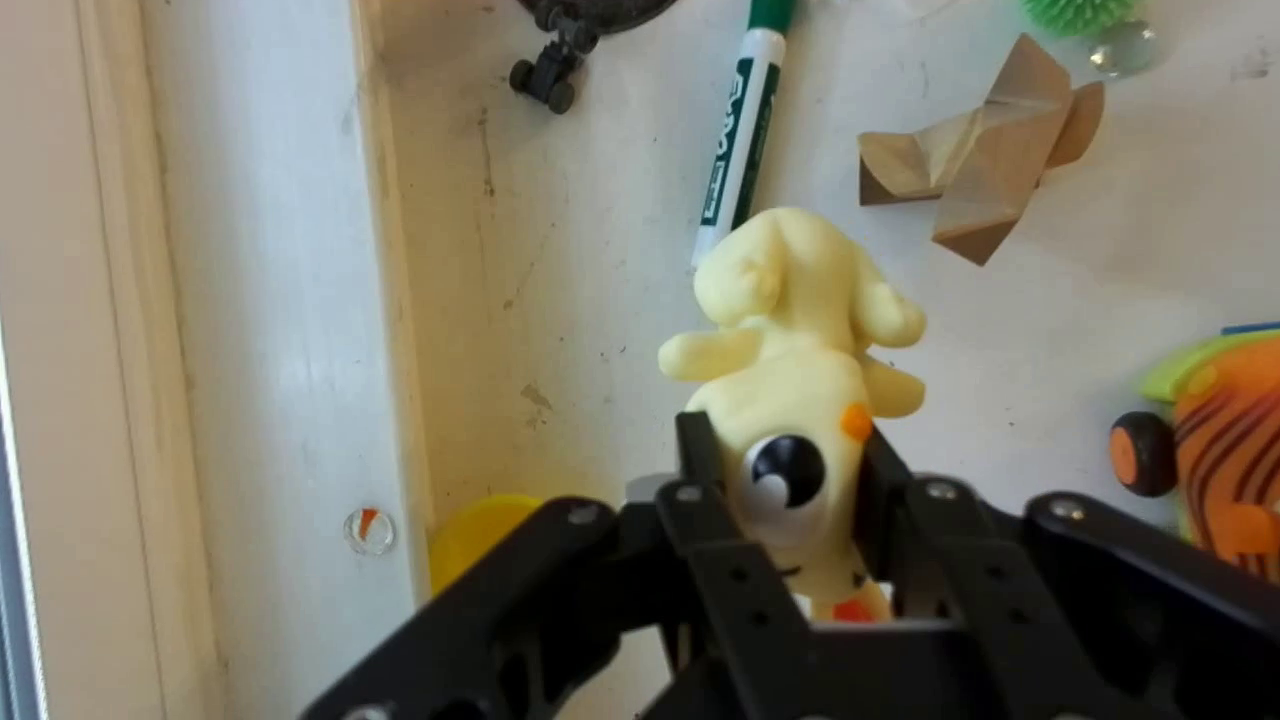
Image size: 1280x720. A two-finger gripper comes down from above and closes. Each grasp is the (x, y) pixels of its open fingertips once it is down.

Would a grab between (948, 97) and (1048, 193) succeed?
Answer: Yes

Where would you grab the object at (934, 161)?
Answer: [[857, 234], [1098, 108]]

